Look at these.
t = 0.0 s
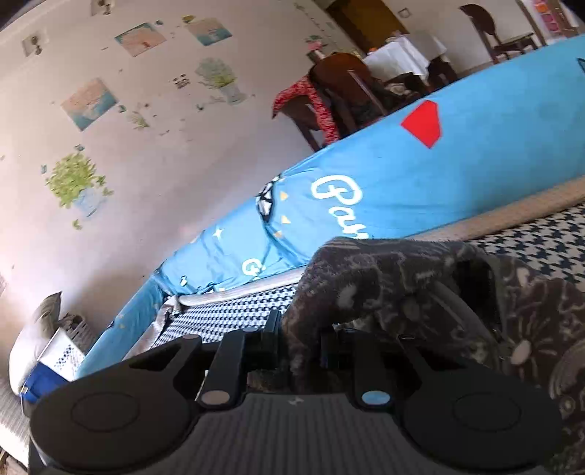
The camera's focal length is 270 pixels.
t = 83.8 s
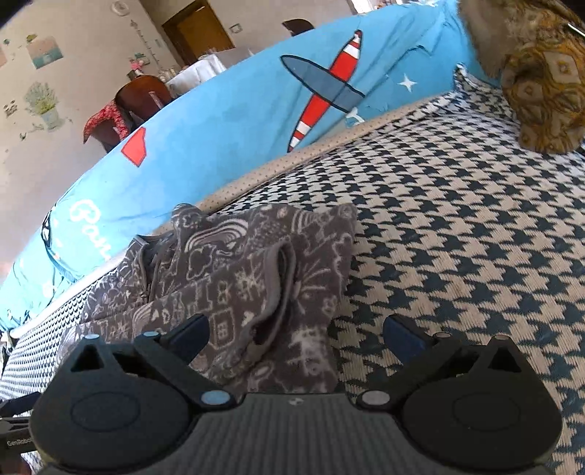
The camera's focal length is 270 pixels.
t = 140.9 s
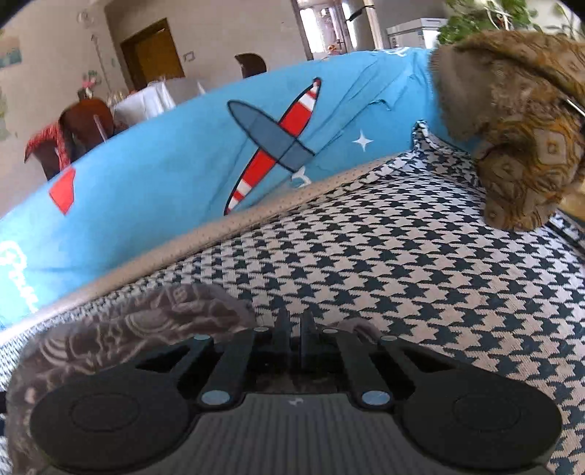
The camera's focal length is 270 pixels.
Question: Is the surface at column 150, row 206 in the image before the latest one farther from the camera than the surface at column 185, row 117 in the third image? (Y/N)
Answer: Y

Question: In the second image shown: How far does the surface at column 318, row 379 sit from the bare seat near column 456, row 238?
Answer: 13.0 cm

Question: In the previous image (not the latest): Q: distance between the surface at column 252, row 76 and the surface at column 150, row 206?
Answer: 25.3 cm

